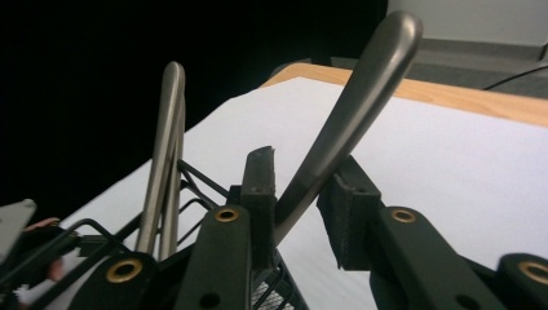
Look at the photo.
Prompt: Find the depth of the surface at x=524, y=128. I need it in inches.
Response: 11.1 inches

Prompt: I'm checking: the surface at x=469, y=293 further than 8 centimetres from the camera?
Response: no

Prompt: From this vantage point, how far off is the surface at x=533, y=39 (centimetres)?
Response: 131.9 centimetres

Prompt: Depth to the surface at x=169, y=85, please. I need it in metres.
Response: 0.149 metres

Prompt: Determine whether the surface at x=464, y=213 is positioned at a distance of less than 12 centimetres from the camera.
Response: no

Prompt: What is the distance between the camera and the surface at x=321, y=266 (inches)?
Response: 9.4 inches

